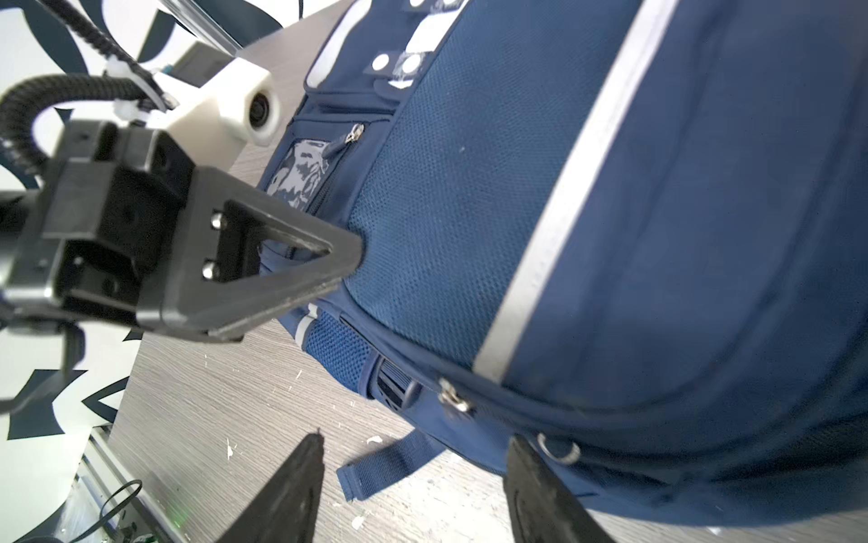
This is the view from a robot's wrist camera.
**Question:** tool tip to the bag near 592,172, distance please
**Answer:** Roughly 10.8 centimetres.

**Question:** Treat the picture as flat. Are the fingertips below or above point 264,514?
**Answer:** Above.

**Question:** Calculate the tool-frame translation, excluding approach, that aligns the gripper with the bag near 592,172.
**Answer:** 6.5 centimetres to the right, 6.8 centimetres up.

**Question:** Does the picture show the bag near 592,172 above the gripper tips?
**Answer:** Yes.

